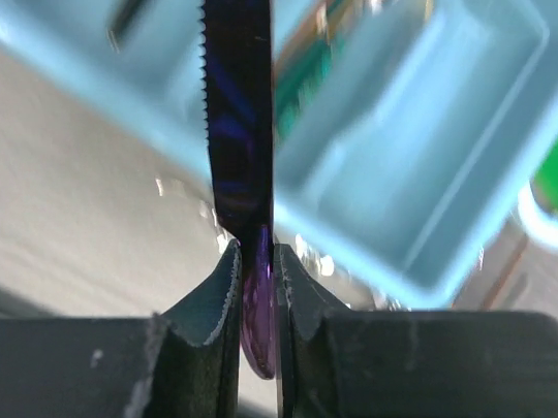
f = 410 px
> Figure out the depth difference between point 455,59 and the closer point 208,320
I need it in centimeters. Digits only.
30.6
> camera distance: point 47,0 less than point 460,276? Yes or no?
yes
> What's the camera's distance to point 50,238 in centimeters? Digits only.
30.0
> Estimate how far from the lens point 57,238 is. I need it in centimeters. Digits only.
30.2
